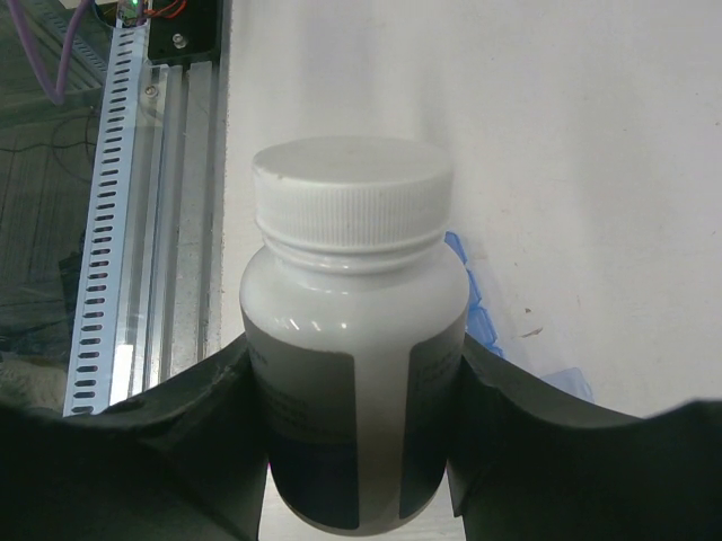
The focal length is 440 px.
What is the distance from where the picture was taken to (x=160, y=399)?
84mm

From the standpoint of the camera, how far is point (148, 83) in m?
0.417

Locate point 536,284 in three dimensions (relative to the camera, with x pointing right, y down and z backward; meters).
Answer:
(0.126, 0.008, -0.319)

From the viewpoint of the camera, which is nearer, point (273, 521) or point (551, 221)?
point (273, 521)

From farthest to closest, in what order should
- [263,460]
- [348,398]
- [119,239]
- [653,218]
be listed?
1. [119,239]
2. [653,218]
3. [263,460]
4. [348,398]

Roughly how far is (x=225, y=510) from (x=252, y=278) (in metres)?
0.047

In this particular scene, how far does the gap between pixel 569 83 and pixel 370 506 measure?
0.372 metres

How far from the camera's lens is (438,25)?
39.1 cm

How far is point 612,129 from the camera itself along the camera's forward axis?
344 mm

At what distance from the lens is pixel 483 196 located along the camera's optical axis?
0.342 meters

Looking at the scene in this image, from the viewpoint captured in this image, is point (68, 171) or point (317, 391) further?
point (68, 171)

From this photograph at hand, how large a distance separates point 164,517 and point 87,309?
1.165ft

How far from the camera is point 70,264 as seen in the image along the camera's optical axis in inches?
15.43

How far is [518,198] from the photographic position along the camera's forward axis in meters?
0.338

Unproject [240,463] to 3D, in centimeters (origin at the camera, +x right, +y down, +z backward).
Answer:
(-2.7, 4.3, -9.8)

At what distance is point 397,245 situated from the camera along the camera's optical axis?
8.0cm

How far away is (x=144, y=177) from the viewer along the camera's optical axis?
388mm

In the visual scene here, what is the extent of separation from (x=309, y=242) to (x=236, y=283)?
283 millimetres

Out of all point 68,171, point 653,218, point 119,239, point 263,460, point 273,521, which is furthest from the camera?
point 68,171

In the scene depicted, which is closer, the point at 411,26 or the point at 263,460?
the point at 263,460

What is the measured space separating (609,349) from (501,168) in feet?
0.511

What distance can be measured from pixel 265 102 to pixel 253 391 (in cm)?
34.2

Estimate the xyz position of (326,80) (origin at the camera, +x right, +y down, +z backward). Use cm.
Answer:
(-3.2, -17.2, -38.9)
